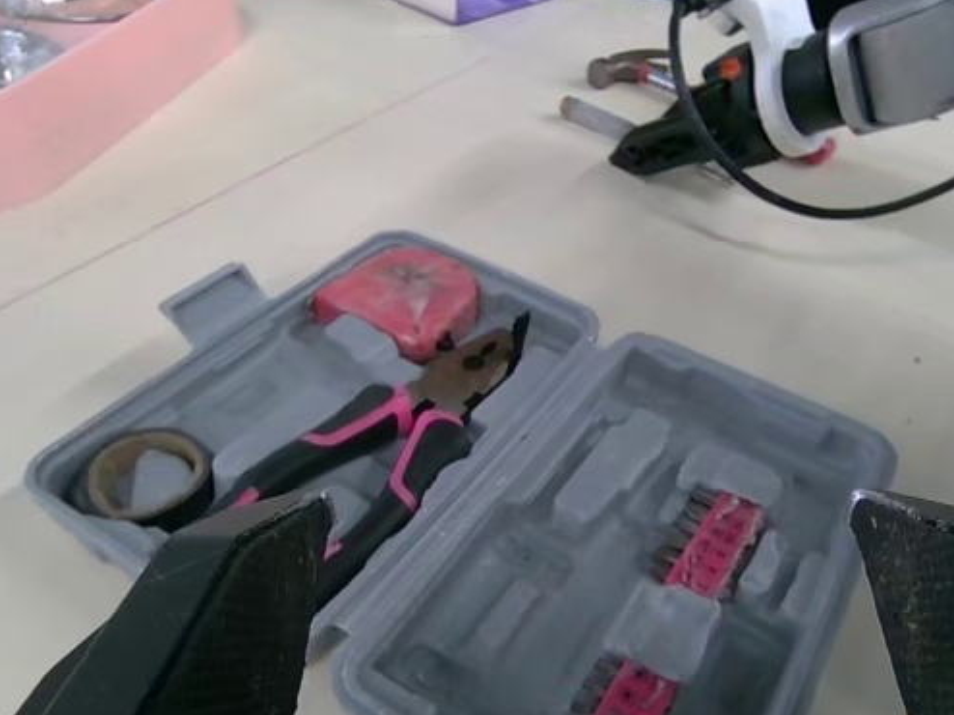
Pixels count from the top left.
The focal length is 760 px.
Query: The gripper is over the tape roll located at (93, 495) and must go to the pliers located at (425, 410). Which way across the image should it move, left or right?
Options: left | right
Result: right
Query: Shove the tape roll located at (93, 495) toward the pliers located at (425, 410): does it go right or left in this picture?
Options: left | right
Result: right
